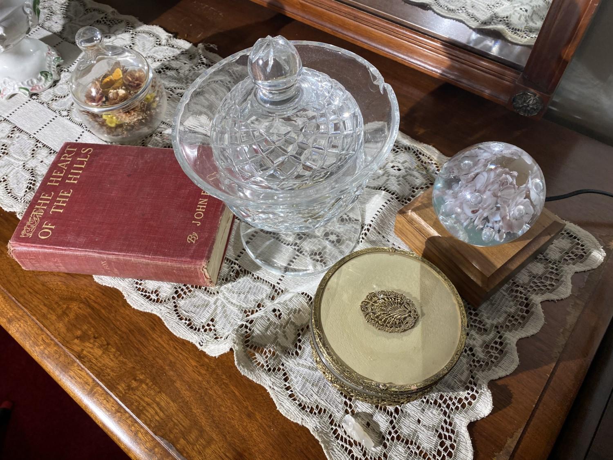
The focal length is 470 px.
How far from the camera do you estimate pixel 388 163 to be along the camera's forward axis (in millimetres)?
557

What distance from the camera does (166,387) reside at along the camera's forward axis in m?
0.44

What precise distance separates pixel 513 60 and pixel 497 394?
1.16 ft

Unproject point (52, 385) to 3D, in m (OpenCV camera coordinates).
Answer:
(-0.46, 0.28, 0.85)

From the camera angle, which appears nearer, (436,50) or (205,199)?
(205,199)

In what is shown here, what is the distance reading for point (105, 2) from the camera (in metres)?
0.76

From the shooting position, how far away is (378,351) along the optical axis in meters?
0.38

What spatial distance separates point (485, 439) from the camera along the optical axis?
40 centimetres

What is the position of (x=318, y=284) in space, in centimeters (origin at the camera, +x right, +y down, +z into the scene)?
(1, 6, 47)

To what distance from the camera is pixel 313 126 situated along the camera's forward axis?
42 centimetres

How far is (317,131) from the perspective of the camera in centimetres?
42

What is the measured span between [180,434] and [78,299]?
0.18m

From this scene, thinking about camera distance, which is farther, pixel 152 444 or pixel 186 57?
pixel 186 57

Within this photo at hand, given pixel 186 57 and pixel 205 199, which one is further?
pixel 186 57

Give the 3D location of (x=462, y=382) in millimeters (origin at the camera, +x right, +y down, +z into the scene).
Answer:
(142, 139, 426)

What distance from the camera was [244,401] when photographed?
429 mm

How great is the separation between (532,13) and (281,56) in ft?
0.96

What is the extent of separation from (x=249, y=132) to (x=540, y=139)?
1.18 ft

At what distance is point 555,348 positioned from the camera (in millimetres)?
441

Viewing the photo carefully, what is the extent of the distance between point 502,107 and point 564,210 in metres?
0.16

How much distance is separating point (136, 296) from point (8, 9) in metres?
0.40

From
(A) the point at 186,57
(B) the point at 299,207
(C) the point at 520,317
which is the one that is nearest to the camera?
(B) the point at 299,207

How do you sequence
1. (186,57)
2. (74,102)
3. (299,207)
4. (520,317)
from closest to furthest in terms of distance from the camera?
(299,207)
(520,317)
(74,102)
(186,57)
